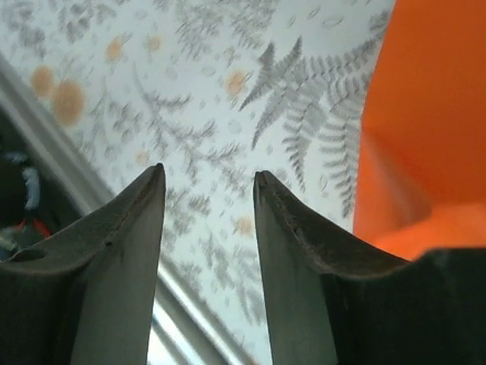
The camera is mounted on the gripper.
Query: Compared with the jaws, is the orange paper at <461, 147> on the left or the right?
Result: Right.
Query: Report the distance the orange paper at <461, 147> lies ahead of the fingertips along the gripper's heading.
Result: About 5.5cm.
